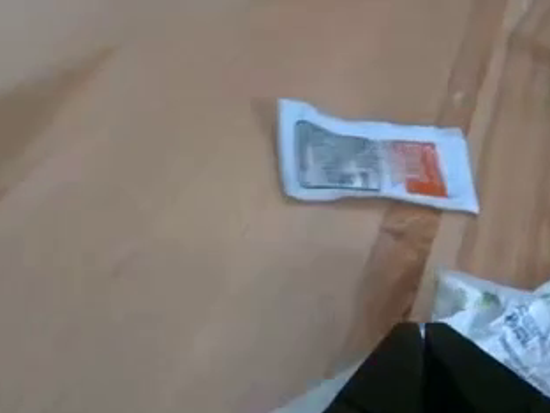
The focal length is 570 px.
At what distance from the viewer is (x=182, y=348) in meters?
0.126

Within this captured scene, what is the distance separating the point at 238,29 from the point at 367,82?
0.151ft

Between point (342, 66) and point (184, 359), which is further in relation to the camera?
point (342, 66)

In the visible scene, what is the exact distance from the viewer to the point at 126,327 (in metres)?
0.126

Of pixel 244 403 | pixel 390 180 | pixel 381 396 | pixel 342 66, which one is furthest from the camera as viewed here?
pixel 342 66

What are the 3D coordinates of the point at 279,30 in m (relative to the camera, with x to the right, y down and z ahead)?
(0.003, -0.060, 0.204)

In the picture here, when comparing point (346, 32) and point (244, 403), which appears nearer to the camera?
point (244, 403)

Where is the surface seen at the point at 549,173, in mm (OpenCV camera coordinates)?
(96, -12, 190)

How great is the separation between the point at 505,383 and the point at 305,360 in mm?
63

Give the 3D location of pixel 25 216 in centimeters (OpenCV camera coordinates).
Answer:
(-5.4, 0.3, 13.8)

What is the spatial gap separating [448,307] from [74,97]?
112 mm

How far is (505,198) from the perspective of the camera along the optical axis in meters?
0.177

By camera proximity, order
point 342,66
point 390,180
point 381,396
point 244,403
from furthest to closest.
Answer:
point 342,66, point 390,180, point 244,403, point 381,396

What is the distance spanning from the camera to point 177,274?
137 millimetres

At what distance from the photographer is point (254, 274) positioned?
14.1 cm

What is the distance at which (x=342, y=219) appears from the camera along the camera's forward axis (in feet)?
0.516

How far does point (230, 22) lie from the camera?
0.201 metres

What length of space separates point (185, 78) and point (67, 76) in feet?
0.102

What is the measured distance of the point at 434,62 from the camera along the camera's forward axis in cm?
21.5

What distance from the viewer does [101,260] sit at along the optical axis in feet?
0.443

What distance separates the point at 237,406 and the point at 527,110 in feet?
0.523

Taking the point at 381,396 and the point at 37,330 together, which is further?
the point at 37,330

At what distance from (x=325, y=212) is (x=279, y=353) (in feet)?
0.145
